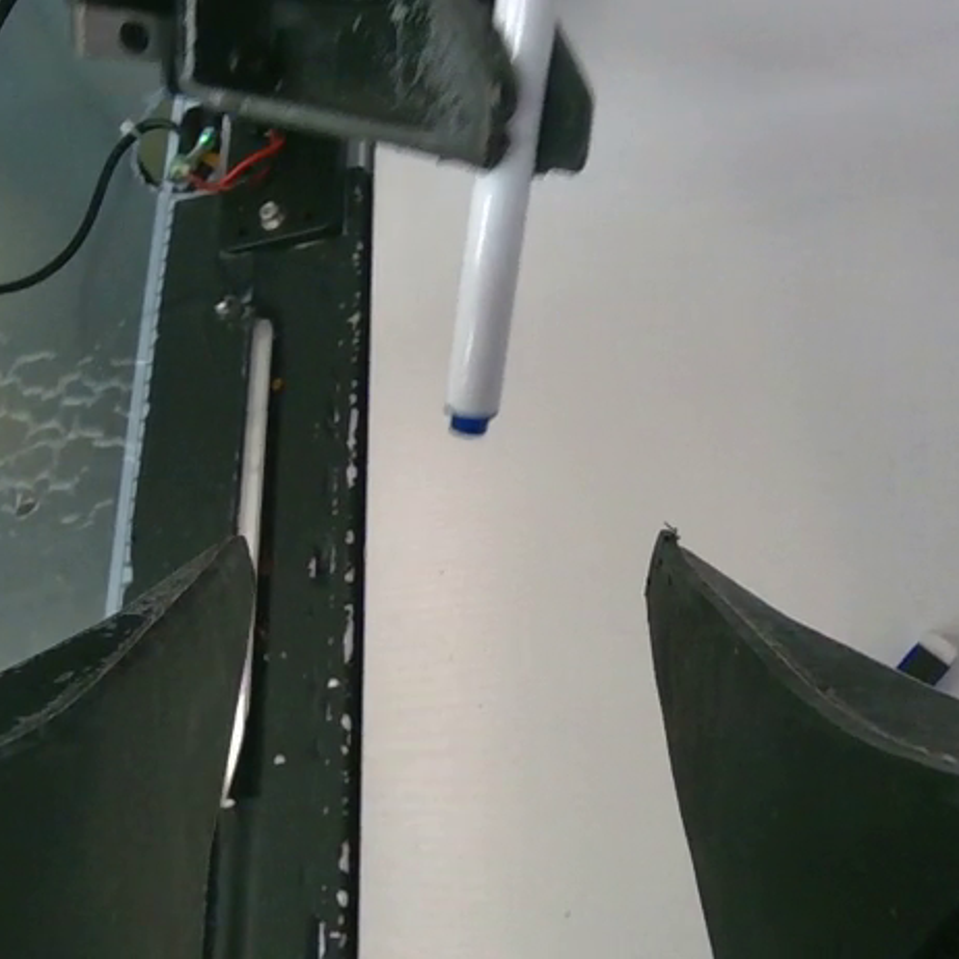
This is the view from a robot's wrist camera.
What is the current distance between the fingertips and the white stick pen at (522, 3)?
87 millimeters.
